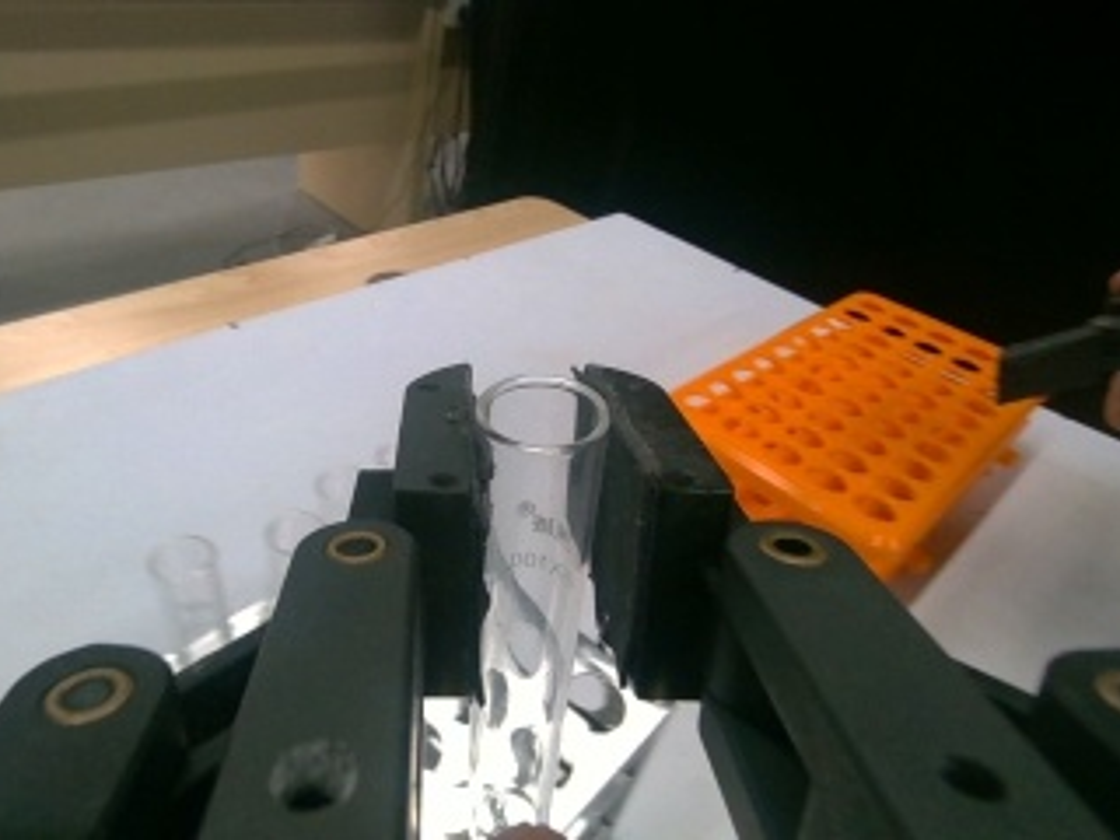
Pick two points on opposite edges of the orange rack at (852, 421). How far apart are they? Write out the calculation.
Real size ≈ 12.5 cm
Opposite edges: (754, 347), (959, 492)
Size in the image = √((959 − 754)² + (492 − 347)²) = 251 px
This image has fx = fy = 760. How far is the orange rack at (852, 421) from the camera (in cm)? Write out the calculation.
Distance = focal length × real size ÷ size in the image = 760 × 12.5 ÷ 251 = 37.8 cm
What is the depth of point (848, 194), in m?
1.094
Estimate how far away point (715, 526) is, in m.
0.079
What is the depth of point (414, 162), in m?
1.919
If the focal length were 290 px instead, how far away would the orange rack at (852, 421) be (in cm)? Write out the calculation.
Distance = focal length × real size ÷ size in the image = 290 × 12.5 ÷ 251 = 14.4 cm
